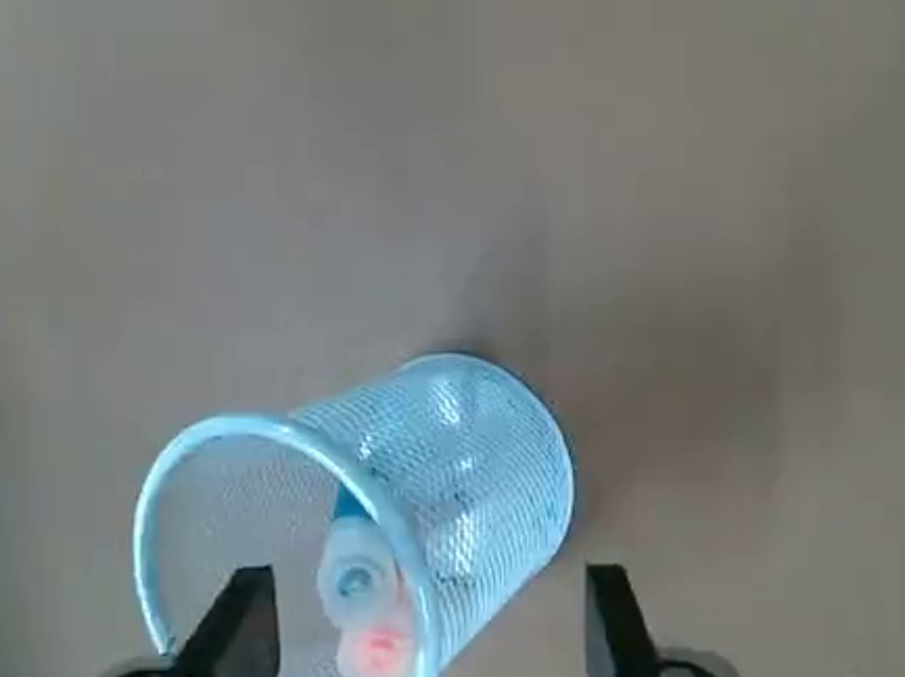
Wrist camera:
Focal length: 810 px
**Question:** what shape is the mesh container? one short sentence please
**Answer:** it's a cylinder with a round open end.

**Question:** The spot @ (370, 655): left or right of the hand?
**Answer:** Left

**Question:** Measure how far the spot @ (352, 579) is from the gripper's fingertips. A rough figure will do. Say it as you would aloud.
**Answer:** Four centimetres

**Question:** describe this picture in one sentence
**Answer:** a light blue mesh cup lies on its side on a plain grayish-brown surface with a couple of capped, marker-like items inside, and two dark gripper fingers show at the bottom edge.

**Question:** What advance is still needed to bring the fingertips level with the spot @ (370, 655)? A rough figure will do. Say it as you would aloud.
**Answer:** Three centimetres

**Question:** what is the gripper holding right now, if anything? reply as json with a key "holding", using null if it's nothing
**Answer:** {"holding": null}

